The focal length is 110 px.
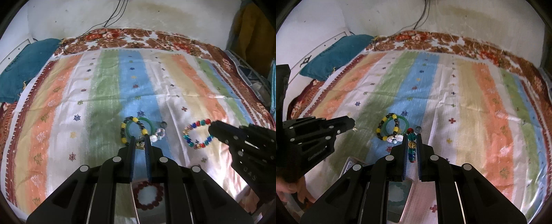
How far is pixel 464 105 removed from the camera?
0.316m

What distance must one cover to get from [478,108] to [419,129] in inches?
8.21

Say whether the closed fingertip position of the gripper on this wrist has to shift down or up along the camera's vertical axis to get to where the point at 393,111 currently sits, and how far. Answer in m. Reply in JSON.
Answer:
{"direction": "up", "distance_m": 0.040}

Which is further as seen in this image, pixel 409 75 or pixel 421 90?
pixel 409 75

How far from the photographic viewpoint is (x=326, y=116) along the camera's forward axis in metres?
0.329

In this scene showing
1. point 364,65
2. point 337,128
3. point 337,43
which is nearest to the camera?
point 337,128

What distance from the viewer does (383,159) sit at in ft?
0.244

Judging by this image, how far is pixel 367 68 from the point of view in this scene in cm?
51.4

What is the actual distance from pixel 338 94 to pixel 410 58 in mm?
417

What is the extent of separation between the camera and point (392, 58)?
1.810 ft

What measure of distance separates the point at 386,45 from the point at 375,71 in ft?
1.265

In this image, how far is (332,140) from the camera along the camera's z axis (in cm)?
9.6

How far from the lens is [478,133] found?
25.6cm

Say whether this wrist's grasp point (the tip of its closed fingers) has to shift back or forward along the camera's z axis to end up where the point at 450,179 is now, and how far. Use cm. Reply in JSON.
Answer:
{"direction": "back", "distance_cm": 7.3}

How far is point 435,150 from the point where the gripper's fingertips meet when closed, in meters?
0.136

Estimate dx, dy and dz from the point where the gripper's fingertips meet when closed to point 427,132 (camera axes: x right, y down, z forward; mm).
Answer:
(34, 17, 145)

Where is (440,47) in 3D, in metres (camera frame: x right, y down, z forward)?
(0.181, -0.446, 0.611)

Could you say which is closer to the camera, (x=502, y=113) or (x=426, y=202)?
(x=426, y=202)

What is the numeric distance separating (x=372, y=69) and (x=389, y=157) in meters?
0.539

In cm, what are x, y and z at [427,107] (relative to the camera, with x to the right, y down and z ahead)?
(4.1, -1.4, 32.4)

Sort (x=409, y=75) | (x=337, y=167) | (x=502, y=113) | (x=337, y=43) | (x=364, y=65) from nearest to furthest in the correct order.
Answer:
1. (x=337, y=167)
2. (x=502, y=113)
3. (x=409, y=75)
4. (x=364, y=65)
5. (x=337, y=43)

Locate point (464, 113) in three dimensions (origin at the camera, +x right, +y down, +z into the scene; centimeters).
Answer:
(15.5, 0.2, 29.8)

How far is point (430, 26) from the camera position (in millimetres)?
655

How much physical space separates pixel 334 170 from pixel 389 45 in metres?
0.843

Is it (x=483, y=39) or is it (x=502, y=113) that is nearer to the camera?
(x=502, y=113)

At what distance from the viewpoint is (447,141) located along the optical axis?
25.5 centimetres

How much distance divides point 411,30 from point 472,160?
981mm
